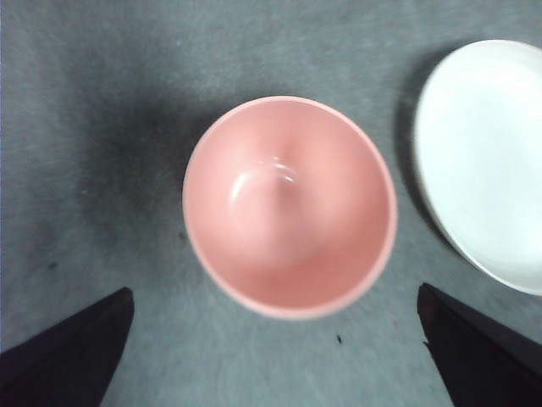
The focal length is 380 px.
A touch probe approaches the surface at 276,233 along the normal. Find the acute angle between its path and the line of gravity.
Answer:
7°.
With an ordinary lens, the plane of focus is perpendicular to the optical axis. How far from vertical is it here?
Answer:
72°.
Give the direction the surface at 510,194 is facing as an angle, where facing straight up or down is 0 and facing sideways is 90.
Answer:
3°.
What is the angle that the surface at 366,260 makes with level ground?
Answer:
64°.
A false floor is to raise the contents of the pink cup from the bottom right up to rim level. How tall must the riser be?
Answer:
2 inches.
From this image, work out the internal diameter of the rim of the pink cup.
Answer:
5 inches.
